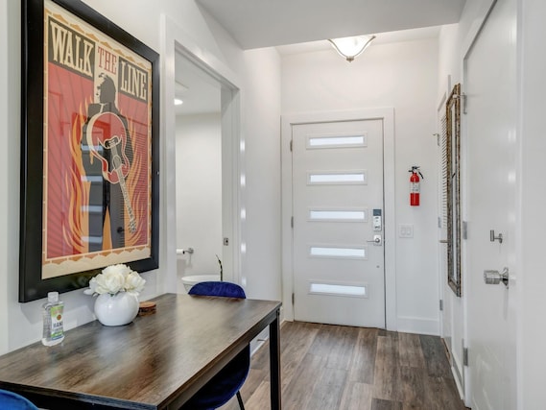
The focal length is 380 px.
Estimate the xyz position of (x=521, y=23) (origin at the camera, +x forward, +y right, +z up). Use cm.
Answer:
(131, 87, 63)

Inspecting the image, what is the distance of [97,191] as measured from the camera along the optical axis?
57.6 inches

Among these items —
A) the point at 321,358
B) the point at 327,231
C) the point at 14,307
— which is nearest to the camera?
the point at 14,307

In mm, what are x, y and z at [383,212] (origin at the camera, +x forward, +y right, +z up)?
(3714, 1090, -75)

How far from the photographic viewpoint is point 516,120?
1.34m

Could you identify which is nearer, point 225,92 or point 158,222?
point 158,222

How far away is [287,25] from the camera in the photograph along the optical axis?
2.55 metres

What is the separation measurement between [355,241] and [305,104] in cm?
151

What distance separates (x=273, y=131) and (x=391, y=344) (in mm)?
2280

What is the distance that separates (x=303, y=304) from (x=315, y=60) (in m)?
2.55

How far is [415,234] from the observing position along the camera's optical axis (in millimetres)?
3624

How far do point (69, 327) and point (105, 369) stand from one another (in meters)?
0.43

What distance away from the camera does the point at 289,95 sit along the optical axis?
13.1 feet

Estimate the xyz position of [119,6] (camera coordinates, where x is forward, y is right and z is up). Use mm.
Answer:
(1623, -660, 854)

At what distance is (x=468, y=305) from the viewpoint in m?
2.22

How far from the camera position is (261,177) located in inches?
134

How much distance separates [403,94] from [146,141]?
2766 millimetres

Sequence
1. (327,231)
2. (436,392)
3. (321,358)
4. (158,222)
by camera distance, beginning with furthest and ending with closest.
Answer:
(327,231)
(321,358)
(436,392)
(158,222)

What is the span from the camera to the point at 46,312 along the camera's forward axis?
1.19m

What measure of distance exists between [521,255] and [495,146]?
1.91 ft

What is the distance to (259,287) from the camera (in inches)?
131

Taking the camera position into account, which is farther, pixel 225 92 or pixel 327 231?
pixel 327 231

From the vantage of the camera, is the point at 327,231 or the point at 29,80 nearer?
the point at 29,80
